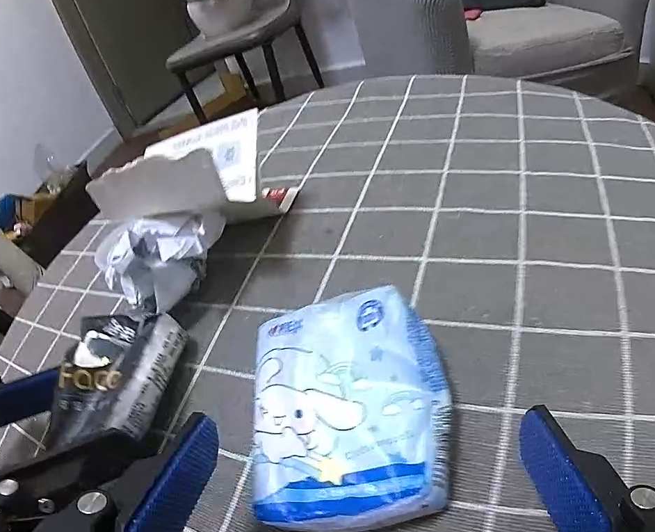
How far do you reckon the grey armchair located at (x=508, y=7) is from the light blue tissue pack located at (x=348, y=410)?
~123.6 centimetres.
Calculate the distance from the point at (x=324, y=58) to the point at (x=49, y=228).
~124.4 centimetres.
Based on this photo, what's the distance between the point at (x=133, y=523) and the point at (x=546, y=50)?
~100.4 centimetres.
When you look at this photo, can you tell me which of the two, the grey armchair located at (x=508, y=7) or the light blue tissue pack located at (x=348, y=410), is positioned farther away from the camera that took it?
The grey armchair.
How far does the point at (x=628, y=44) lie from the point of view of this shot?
~78.4 centimetres.
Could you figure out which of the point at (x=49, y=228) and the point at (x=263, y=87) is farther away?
The point at (x=263, y=87).
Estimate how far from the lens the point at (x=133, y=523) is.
~6.7 centimetres.
